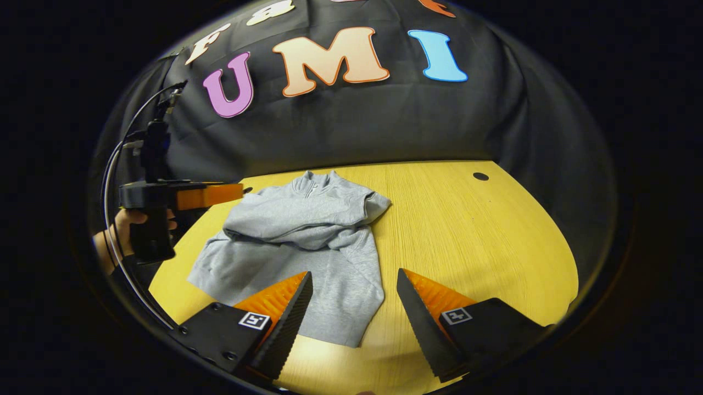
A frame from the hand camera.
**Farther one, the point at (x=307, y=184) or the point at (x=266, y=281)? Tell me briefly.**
Looks like the point at (x=307, y=184).

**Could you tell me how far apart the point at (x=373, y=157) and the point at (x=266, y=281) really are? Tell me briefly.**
Best guess: 50 cm.

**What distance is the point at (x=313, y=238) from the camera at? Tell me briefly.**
27 cm from the camera.

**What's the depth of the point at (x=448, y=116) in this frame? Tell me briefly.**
It's about 43 cm away.

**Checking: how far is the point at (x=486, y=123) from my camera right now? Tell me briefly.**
Approximately 42 cm.

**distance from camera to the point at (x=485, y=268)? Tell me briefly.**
The depth is 20 cm.

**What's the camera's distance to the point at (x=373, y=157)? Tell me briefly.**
About 56 cm from the camera.

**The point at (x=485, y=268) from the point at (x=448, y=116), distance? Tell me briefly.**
approx 50 cm

